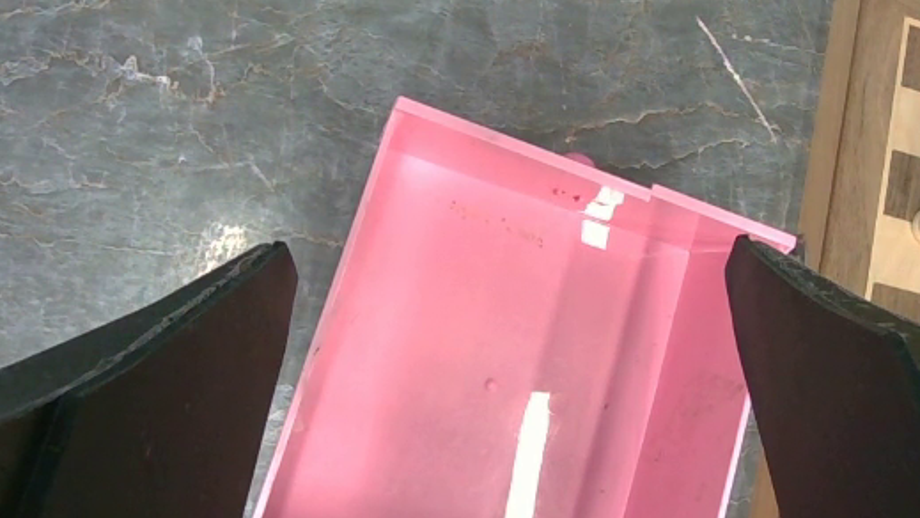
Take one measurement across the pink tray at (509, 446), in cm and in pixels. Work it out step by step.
Physical size ≈ 16.1 cm
Opposite edges: (315, 340), (729, 481)
Apparent size = √((729 - 315)² + (481 - 340)²) = 437 px
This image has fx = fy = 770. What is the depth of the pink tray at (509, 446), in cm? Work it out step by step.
Depth = focal length · physical size / apparent size = 770 · 16.1 / 437 = 28.4 cm
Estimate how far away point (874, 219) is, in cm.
34.2
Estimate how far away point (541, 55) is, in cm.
33.7
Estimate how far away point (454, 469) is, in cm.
30.3
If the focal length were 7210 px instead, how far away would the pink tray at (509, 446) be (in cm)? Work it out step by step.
Depth = focal length · physical size / apparent size = 7210 · 16.1 / 437 = 265.6 cm
